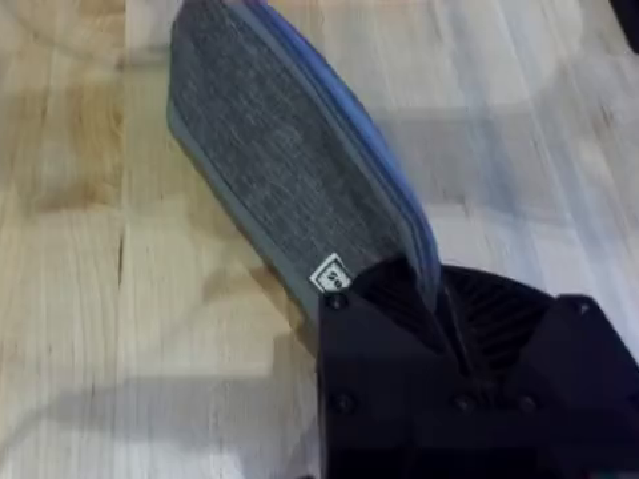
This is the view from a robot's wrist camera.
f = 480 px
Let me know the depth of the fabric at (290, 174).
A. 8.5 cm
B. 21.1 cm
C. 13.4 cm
B. 21.1 cm

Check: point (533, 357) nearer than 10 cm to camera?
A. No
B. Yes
A. No

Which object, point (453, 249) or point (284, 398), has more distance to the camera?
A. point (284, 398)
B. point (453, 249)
B. point (453, 249)

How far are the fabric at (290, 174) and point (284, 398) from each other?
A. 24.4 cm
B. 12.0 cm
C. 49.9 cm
B. 12.0 cm

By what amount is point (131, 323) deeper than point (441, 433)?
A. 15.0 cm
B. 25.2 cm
A. 15.0 cm

